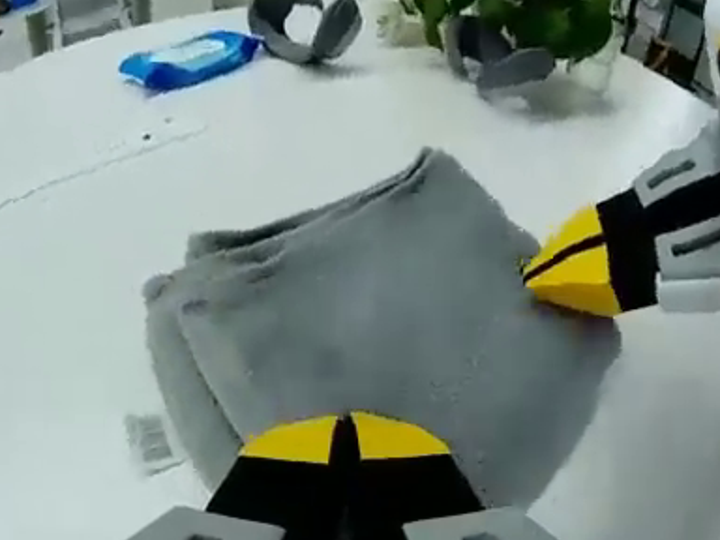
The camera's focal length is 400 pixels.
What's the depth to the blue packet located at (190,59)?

approximately 412mm

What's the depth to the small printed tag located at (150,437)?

approximately 149mm

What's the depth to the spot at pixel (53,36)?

approximately 1479mm

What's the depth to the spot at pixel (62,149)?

approximately 298mm

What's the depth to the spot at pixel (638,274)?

approximately 133mm

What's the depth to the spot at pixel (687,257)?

approximately 114mm

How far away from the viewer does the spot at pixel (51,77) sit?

approximately 441mm

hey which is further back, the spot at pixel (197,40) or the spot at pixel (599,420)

the spot at pixel (197,40)

